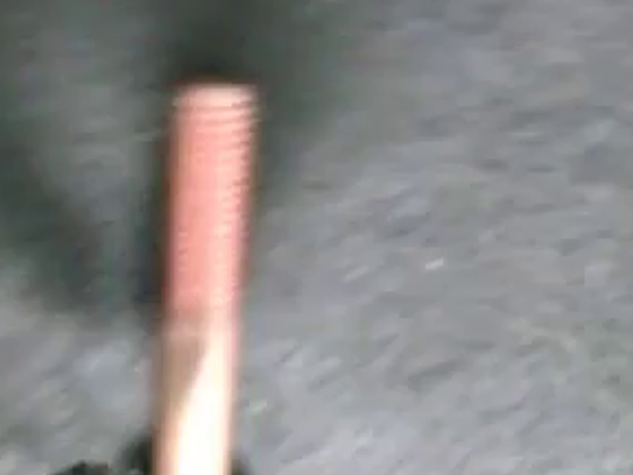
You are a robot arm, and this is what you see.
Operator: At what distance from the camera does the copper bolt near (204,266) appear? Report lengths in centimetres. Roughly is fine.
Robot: Somewhere near 14 centimetres.
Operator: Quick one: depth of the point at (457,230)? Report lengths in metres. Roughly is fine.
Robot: 0.14 metres.
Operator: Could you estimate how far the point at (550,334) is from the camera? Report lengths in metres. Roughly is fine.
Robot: Somewhere near 0.15 metres.
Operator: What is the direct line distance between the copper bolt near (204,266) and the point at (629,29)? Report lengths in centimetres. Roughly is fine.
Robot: Roughly 6 centimetres.
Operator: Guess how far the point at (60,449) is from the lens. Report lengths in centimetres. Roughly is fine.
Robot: Maybe 15 centimetres.
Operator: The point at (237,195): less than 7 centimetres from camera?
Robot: No.
